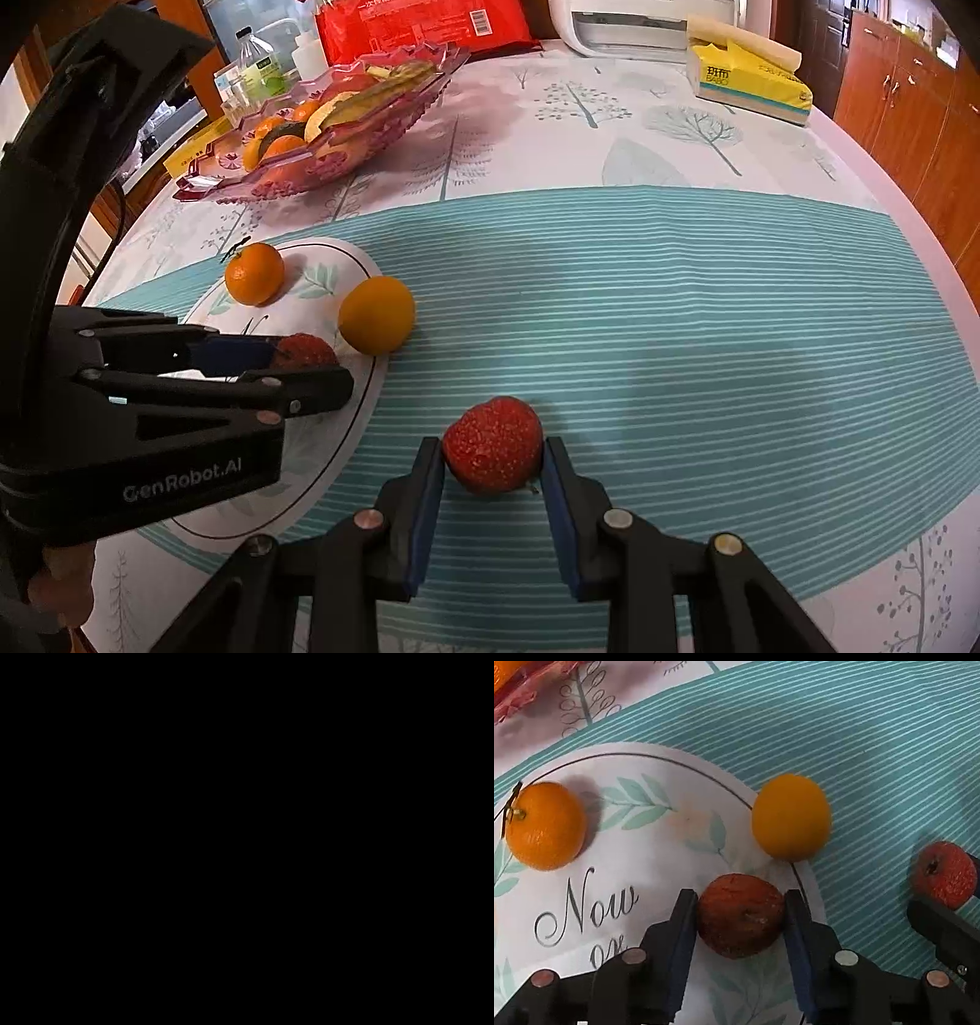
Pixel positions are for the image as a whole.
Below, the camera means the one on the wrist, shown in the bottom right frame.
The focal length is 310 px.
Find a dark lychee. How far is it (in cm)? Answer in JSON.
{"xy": [740, 915], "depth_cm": 10.2}
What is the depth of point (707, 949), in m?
0.123
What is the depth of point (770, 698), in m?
0.164
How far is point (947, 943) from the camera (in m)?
0.092
